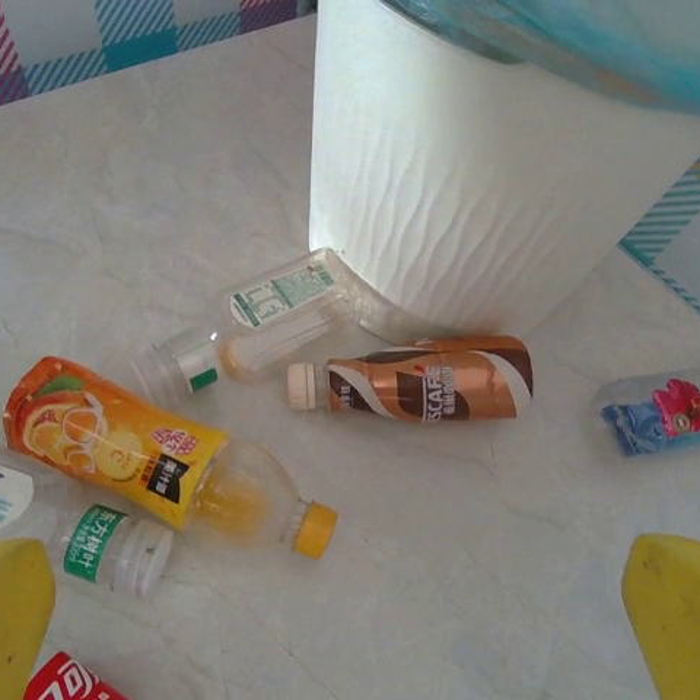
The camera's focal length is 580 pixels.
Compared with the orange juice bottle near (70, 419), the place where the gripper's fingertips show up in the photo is lower.
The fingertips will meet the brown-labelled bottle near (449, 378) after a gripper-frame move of 7.7 centimeters to the right, 11.0 centimeters down and 26.4 centimeters forward.
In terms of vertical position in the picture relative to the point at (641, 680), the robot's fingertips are further up.
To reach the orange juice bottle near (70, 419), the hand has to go left.
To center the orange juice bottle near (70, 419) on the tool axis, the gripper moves 14.8 centimeters to the left and 10.4 centimeters down.
